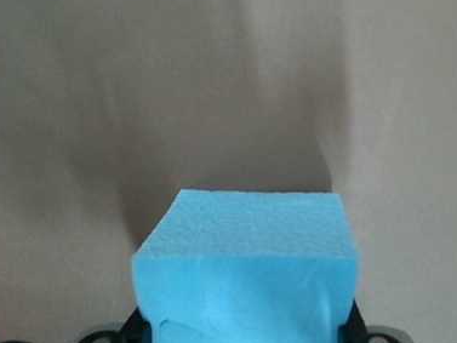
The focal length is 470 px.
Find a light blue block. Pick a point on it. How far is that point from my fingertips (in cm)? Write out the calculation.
Where the fingertips would meet: pixel (252, 318), depth ≈ 16.4 cm
Light blue block: pixel (244, 275), depth ≈ 12.1 cm
Ahead = object depth - fingertip depth = 12.1 - 16.4 = -4.3 cm
Right of the fingertips ≈ 0.1 cm
Down from the fingertips ≈ -2.7 cm
Straight-line distance = √(ahead² + right² + down²) = √((-4.3)² + 0.1² + (-2.7)²) = 5.1 cm
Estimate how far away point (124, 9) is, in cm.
15.2
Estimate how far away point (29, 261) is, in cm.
17.3
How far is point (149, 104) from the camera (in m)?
0.162
